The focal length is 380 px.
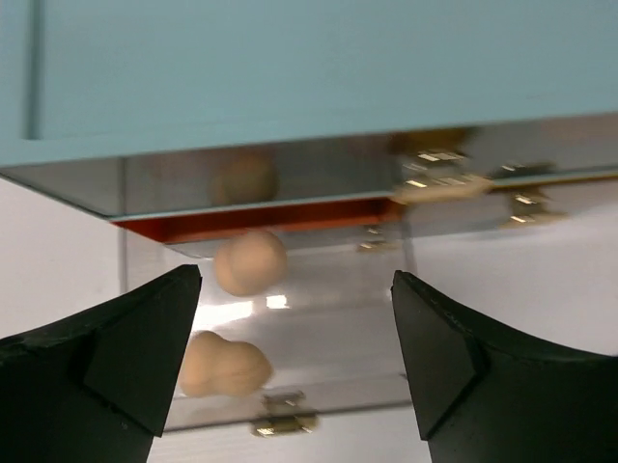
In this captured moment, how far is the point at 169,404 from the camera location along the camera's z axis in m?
0.122

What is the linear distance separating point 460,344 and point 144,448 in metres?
0.089

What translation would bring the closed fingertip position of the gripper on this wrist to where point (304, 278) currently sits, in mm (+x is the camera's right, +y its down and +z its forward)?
(2, 23, 200)

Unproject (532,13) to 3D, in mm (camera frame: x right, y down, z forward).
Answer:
(83, -82, 139)

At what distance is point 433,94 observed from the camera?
132 millimetres

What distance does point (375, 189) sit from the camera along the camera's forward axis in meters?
0.194

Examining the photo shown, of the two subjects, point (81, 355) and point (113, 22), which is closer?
point (81, 355)

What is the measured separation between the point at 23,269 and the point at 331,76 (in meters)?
0.362

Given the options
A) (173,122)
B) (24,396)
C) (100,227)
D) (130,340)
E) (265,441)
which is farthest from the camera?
(100,227)

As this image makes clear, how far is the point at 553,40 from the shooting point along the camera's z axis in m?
0.137

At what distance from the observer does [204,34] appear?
0.451 ft

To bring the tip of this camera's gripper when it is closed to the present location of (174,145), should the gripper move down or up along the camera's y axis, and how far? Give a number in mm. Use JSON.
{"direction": "up", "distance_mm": 47}

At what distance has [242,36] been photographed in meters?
0.137

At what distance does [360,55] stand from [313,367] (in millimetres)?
269

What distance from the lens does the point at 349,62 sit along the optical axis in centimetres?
13.5

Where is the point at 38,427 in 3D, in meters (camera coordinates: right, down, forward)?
(-0.047, 0.033, 0.065)

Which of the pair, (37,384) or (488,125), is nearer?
(37,384)

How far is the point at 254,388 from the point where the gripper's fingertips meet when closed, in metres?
0.112

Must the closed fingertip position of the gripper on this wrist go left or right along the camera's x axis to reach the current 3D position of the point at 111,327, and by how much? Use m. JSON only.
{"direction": "left", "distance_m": 0.039}

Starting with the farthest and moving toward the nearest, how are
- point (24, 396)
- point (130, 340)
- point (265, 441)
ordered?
1. point (265, 441)
2. point (130, 340)
3. point (24, 396)

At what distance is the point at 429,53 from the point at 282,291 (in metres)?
0.251

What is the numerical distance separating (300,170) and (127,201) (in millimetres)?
83

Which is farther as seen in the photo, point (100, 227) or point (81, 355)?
point (100, 227)

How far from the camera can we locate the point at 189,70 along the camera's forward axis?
0.440 ft

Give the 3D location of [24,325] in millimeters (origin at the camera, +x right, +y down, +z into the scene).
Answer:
(-258, 82, 340)

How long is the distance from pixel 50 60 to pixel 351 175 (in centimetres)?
12.3

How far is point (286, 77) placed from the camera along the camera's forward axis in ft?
0.437
